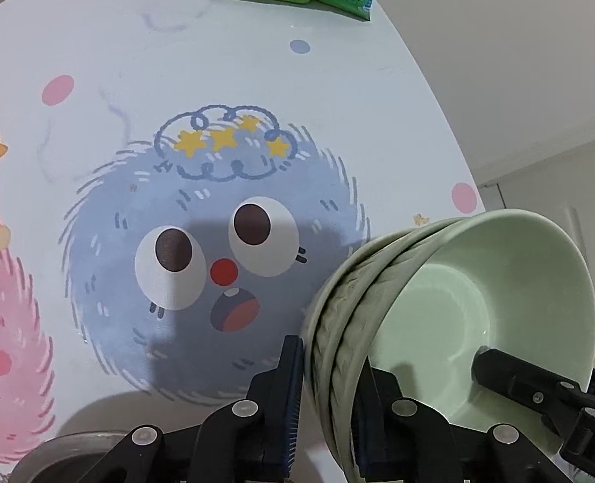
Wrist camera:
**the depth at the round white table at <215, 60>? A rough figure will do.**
About 191 mm.

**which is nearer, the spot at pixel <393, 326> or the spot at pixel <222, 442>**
The spot at pixel <222, 442>.

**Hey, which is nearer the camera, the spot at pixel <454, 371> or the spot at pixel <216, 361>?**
The spot at pixel <454, 371>.

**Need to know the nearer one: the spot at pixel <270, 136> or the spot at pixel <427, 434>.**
The spot at pixel <427, 434>.

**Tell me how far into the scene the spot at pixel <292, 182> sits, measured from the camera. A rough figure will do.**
About 192 mm.

